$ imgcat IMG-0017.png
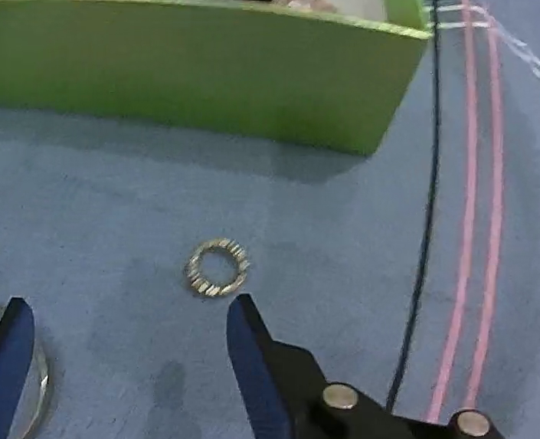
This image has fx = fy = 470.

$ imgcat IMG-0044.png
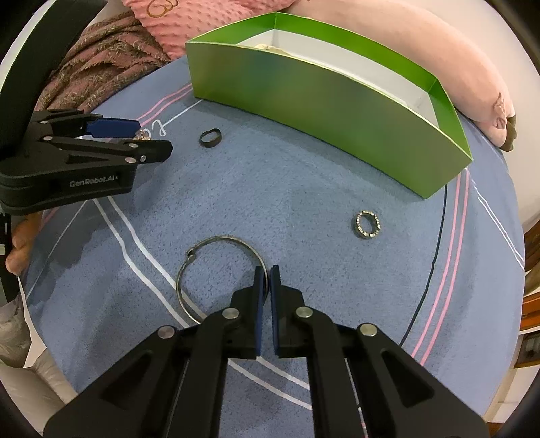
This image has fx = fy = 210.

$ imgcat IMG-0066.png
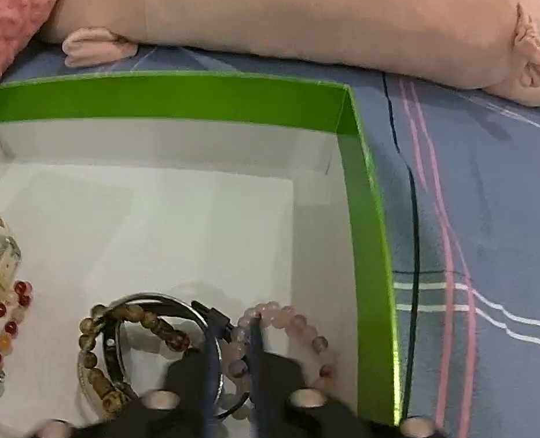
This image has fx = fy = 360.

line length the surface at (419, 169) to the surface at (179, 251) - 196 mm
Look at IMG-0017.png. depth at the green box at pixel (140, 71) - 170 mm
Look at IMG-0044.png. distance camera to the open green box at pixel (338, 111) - 142 mm
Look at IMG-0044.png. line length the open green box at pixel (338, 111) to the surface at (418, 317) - 179 mm
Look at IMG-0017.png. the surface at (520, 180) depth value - 216 mm
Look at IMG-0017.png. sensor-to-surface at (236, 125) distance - 198 mm
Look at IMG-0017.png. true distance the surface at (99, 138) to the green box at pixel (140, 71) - 43 mm
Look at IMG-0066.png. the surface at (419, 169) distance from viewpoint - 270 mm
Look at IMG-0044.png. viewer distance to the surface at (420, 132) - 114 mm
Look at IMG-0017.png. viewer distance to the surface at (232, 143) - 203 mm
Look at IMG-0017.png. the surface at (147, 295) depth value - 171 mm
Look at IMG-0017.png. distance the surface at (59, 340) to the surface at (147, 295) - 37 mm
